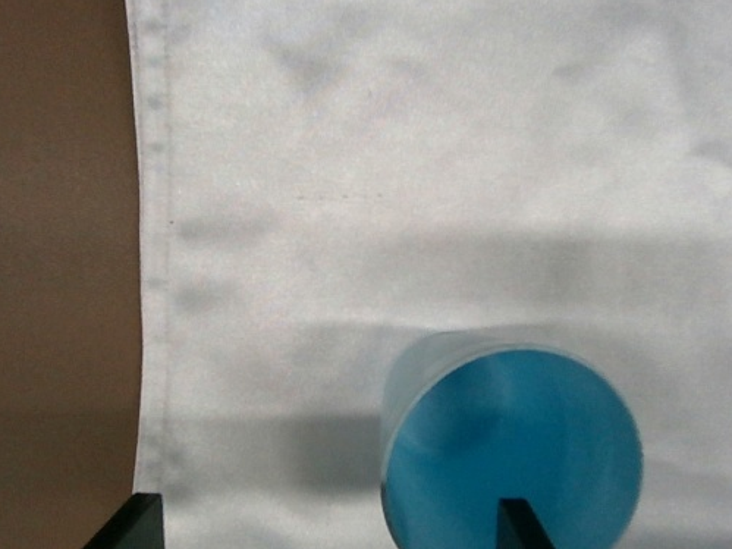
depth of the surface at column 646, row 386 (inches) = 9.6
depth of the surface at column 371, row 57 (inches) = 8.9
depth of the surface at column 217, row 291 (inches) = 9.0
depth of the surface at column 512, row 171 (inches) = 9.2
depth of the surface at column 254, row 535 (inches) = 8.9
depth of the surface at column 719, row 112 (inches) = 9.5
